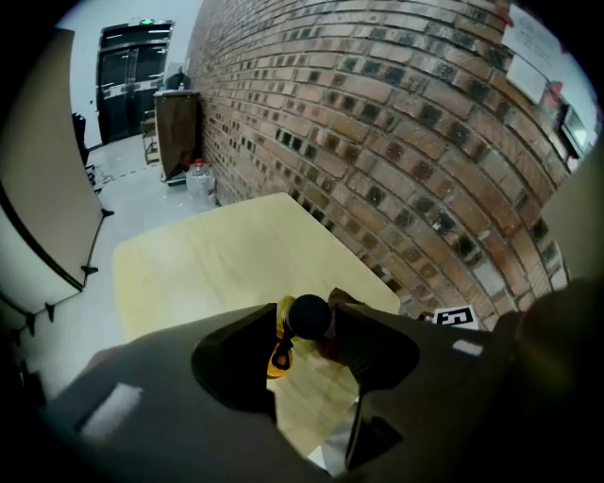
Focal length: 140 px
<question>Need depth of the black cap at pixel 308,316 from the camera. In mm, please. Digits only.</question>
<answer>93</answer>
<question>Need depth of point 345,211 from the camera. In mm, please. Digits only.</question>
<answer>434</answer>
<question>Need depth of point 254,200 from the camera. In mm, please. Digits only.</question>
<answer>482</answer>
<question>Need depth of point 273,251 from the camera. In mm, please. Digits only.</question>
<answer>371</answer>
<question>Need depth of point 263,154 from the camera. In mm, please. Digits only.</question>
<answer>600</answer>
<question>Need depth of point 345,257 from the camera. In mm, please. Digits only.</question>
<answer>446</answer>
